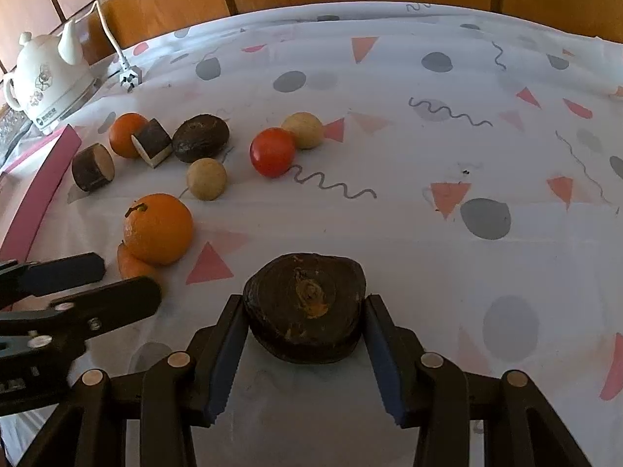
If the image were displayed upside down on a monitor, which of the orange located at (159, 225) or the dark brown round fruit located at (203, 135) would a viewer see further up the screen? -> the orange
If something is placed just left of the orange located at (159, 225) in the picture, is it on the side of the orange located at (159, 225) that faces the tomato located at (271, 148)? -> no
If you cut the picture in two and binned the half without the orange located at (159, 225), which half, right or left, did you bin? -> right
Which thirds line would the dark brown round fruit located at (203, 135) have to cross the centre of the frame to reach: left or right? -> right
